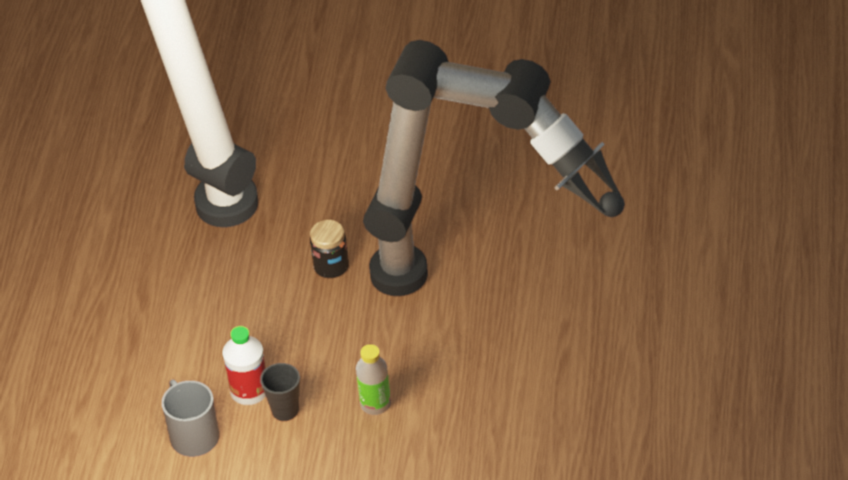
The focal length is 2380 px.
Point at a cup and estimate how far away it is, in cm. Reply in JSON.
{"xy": [281, 390], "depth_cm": 403.4}
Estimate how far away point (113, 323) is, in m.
4.193
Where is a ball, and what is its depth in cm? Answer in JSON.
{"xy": [612, 204], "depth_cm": 388.3}
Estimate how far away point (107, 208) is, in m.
4.385
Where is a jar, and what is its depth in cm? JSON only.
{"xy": [329, 249], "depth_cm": 417.8}
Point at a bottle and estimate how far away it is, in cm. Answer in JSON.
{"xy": [373, 381], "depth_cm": 395.6}
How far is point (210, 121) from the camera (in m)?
4.147
